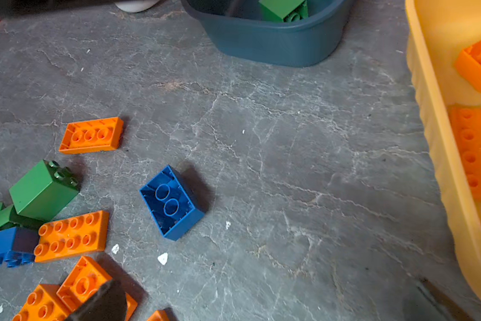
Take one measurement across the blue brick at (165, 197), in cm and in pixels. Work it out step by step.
Actual size ≈ 5.3 cm
Opposite edges: (153, 178), (187, 230)
Apparent size = √((187 - 153)² + (230 - 178)²) = 62 px
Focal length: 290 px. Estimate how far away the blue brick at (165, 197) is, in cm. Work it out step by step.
Distance from the camera = focal length × actual size / apparent size = 290 × 5.3 / 62 = 24.8 cm
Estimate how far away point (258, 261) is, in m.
0.217
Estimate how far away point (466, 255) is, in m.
0.153
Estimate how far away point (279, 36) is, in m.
0.237
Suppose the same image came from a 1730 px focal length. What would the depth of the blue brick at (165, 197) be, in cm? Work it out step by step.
Distance from the camera = focal length × actual size / apparent size = 1730 × 5.3 / 62 = 147.9 cm
